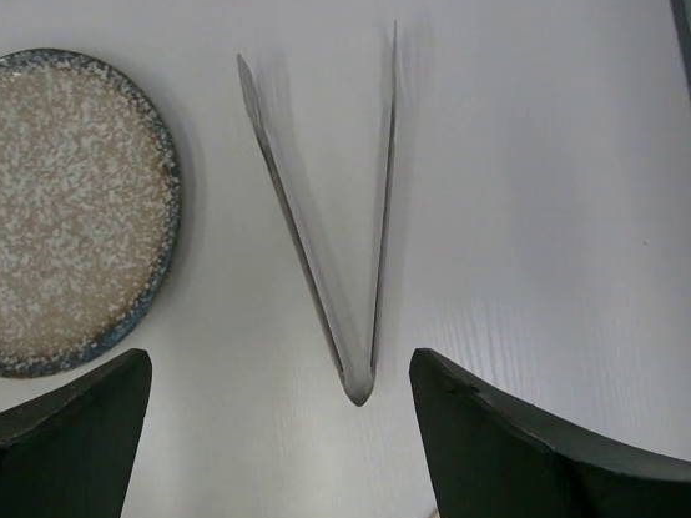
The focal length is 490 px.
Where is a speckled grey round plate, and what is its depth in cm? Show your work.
Location: (38, 186)
Endpoints: (36, 50), (36, 376)
Size in the image = 376 - 50 = 326 px
Physical size ≈ 27.2 cm
Depth = focal length · physical size / size in the image = 490 · 27.2 / 326 = 40.9 cm
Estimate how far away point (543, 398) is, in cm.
33.9
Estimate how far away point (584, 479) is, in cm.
6.4
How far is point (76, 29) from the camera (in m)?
0.43
